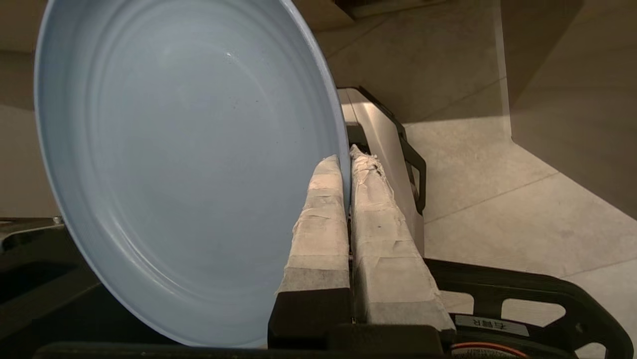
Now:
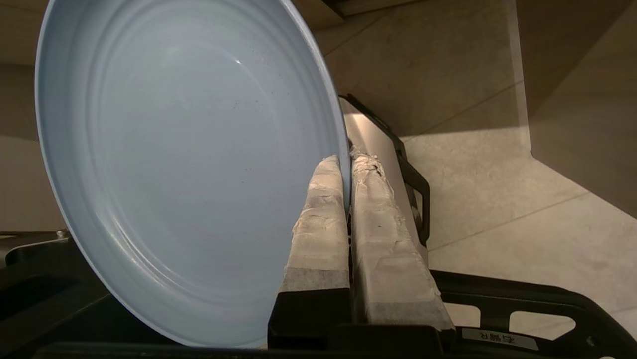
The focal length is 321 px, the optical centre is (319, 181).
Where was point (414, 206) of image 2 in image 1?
[412, 183]
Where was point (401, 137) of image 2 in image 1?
[403, 124]
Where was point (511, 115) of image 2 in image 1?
[495, 106]
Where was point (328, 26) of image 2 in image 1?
[340, 26]
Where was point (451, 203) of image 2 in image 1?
[444, 181]
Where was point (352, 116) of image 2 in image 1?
[362, 105]
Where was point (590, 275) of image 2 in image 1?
[559, 242]
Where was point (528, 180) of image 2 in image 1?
[509, 162]
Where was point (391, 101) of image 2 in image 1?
[394, 93]
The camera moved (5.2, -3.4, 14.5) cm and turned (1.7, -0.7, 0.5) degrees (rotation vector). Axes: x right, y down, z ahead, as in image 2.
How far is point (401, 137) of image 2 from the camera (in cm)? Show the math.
Match in image 1: (403, 124)
Lens distortion: small
Corrected for the turn = (403, 124) rotated by (-1.7, 0.7, -0.5) degrees = (406, 133)
Parallax in x = 406 - 401 = 5 px, too small to triangulate
Estimated depth: about 92.3 cm
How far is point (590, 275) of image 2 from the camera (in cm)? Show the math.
Match in image 1: (559, 242)
Lens distortion: small
Corrected for the turn = (559, 242) rotated by (-1.7, 0.7, -0.5) degrees = (567, 250)
Parallax in y = 250 - 275 = -25 px
Pixels from centre = 250 - 181 = 69 px
Depth = (focal length * move down - pixels from centre * move ahead) / parallax = (321 * (-3.4) - 69 * 14.5) / (-25) = (-1091.4 - 1000.5) / (-25) = -2091.9 / (-25) = 83.7 cm
